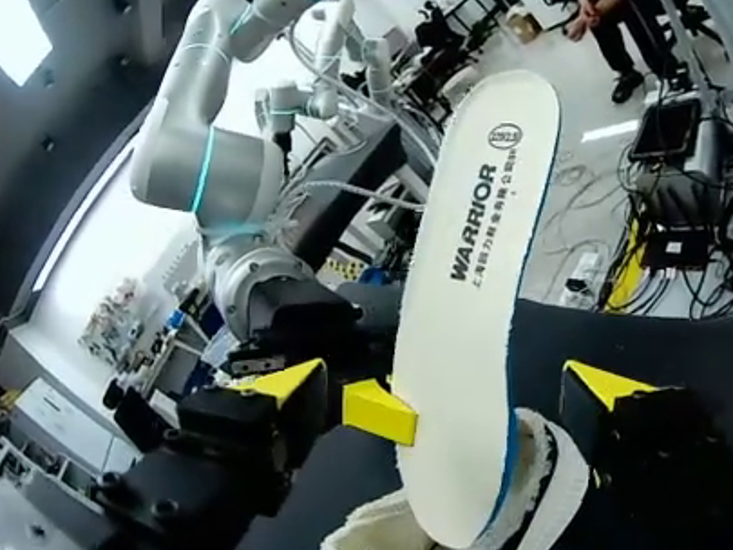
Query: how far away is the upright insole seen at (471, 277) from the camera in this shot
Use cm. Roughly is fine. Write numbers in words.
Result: Fifteen centimetres.
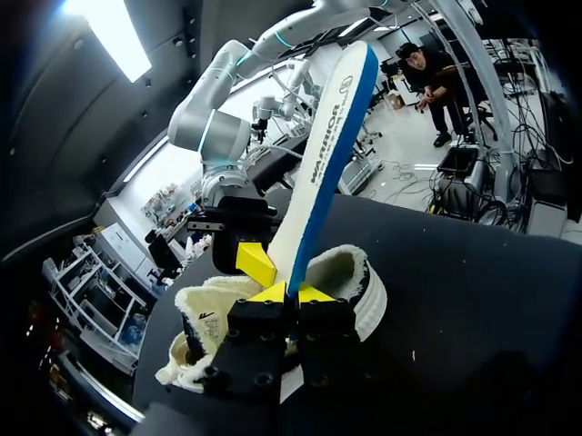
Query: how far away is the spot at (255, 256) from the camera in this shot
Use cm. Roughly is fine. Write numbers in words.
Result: Fifteen centimetres.
